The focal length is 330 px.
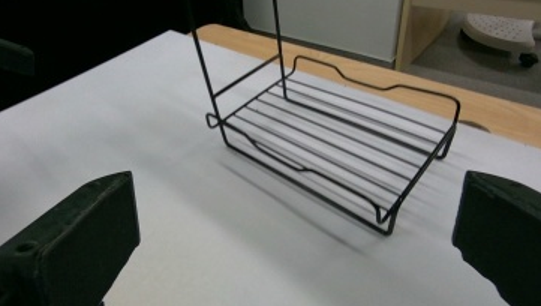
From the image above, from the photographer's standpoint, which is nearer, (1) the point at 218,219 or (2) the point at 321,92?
(1) the point at 218,219

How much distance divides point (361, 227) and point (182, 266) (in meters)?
0.15

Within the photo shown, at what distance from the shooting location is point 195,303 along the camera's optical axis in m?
0.24

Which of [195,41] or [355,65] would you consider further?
[355,65]

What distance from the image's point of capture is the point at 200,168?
1.145ft

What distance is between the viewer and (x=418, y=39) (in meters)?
1.52

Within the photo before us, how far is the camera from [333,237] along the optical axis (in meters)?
0.27

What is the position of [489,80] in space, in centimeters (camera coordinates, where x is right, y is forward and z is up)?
(92.1, 138.5, 30.6)

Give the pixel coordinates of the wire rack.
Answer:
(336, 143)

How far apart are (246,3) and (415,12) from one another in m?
0.82

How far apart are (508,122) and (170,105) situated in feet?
1.36

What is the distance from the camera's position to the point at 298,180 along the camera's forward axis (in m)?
0.32

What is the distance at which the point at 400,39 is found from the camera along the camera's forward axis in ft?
4.58

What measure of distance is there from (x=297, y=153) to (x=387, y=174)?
93 millimetres

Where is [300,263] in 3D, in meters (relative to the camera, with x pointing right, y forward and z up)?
(0.024, 0.256, -0.087)

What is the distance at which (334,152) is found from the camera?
34.2 centimetres

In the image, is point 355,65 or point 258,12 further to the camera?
point 258,12

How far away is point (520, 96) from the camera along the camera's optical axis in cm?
127.9
